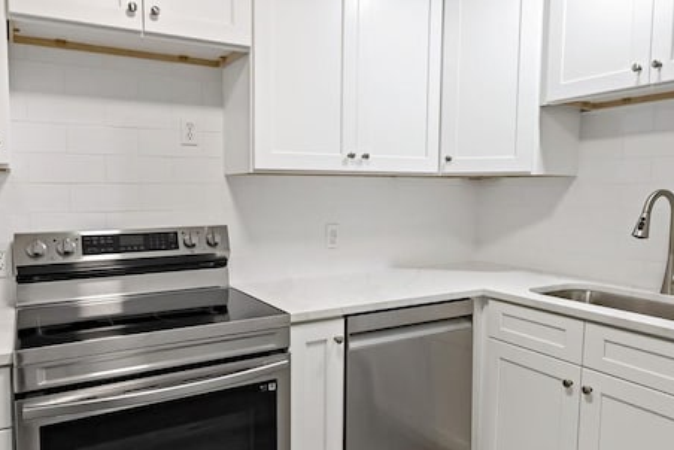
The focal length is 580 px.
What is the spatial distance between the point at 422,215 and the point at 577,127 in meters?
0.82

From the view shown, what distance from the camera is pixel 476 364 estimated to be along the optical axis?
2.37 meters

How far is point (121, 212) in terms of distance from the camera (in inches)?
85.9

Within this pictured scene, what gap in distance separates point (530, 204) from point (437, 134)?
0.68 metres

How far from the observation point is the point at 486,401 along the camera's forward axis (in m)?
2.36

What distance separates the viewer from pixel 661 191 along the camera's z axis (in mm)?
2172

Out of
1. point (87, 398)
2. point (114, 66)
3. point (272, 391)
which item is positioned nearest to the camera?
point (87, 398)

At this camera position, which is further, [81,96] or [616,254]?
[616,254]

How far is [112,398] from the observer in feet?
5.04

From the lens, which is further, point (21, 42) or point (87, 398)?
point (21, 42)

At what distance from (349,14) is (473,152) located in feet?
2.59

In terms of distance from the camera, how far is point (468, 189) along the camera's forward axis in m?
3.15

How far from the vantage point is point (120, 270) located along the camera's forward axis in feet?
6.72

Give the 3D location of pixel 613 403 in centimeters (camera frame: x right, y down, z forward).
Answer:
(90, 58, 188)

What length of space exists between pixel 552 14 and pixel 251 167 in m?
1.39

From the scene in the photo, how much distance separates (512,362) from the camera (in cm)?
225

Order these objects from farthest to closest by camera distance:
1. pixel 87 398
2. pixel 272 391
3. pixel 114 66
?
pixel 114 66
pixel 272 391
pixel 87 398

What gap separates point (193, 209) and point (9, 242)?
2.17ft

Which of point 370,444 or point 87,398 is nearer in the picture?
point 87,398

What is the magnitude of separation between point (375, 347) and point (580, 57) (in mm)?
1395

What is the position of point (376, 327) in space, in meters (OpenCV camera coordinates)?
(0.14, 0.37, 2.07)

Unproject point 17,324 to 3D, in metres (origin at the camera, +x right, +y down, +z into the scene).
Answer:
(-0.95, 0.30, 1.70)

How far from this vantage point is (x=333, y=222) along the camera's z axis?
8.83 feet
